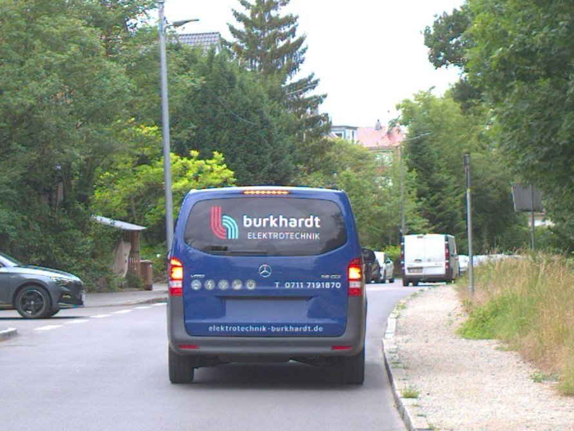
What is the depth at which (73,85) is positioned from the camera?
175ft

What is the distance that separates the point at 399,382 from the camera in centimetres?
2175

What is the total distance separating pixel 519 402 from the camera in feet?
58.3

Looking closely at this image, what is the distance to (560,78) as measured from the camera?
38.9 metres

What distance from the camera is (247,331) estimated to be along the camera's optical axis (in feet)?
65.7

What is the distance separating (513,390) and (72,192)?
42.5 meters

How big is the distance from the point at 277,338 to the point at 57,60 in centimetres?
3500

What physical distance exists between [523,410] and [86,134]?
125 feet

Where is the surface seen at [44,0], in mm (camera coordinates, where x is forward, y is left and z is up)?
(56002, 6124, 5398)

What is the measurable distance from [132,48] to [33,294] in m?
20.3

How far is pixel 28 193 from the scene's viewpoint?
55482 mm

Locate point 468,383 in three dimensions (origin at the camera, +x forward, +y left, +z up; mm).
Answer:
(20159, -1643, -1512)

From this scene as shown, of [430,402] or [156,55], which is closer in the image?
[430,402]

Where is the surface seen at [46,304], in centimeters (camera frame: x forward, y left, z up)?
(4094, 446, -163)

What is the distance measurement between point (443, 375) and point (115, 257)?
138ft

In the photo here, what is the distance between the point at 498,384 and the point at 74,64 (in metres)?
35.0

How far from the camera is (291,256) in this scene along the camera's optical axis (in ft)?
65.6

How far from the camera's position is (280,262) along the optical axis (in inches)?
787

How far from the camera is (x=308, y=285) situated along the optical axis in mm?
20032
